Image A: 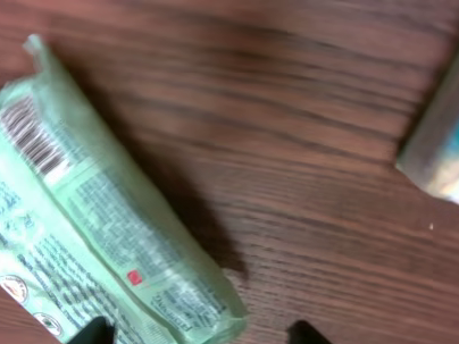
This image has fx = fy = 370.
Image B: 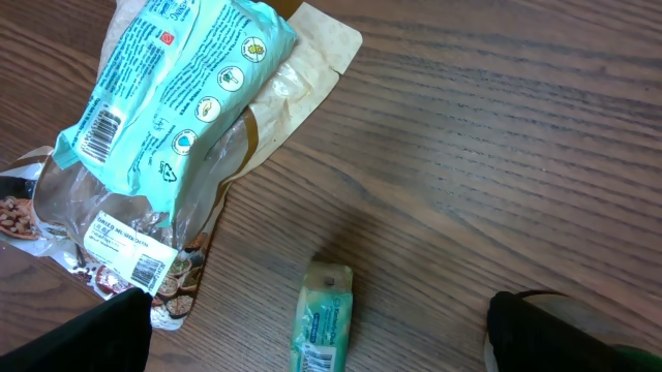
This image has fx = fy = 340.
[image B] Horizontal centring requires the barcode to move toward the right.
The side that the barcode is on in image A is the left.
